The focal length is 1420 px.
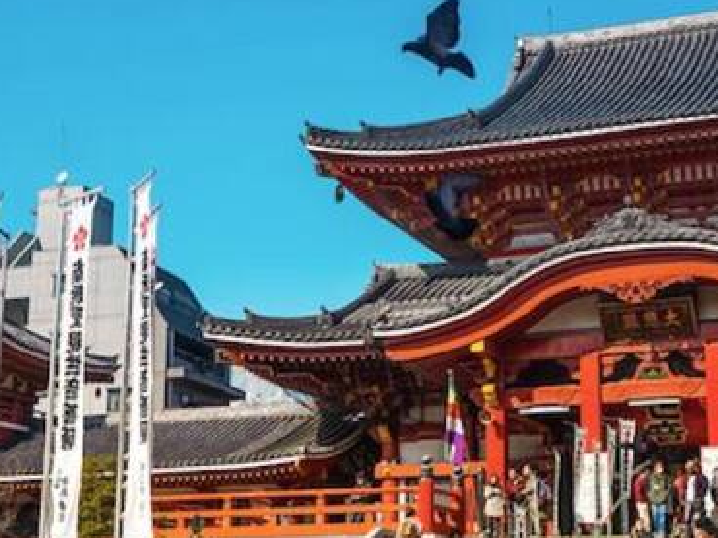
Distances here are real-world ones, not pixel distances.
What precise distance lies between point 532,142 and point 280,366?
281 inches

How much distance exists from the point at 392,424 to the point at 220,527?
183 inches

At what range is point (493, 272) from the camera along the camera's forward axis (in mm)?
31273

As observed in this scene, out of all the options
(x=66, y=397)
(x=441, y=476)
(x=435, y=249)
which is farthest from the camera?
(x=435, y=249)

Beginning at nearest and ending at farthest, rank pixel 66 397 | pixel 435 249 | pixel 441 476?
pixel 66 397 < pixel 441 476 < pixel 435 249

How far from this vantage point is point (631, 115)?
29586mm

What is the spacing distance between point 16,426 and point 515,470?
1612 cm

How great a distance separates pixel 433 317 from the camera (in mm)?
27483

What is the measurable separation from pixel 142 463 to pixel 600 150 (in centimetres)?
1204

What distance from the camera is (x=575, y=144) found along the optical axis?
95.4 feet

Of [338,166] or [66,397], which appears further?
[338,166]

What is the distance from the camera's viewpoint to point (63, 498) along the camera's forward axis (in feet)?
74.1

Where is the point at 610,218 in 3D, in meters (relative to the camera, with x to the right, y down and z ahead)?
(4.91, -0.98, 27.66)

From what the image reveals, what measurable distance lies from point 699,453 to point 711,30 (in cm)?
1319

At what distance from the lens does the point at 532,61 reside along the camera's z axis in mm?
37128

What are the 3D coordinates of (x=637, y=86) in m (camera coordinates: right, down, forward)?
(6.57, -4.30, 33.44)

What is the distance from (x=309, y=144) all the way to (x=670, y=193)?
25.9ft

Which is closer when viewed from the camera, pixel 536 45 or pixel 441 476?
pixel 441 476

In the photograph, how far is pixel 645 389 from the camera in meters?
26.7

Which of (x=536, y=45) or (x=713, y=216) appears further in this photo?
(x=536, y=45)

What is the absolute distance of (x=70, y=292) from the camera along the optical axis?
23.9 metres

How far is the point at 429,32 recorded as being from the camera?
121 feet

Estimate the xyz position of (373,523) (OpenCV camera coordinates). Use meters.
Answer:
(0.28, 4.82, 26.84)
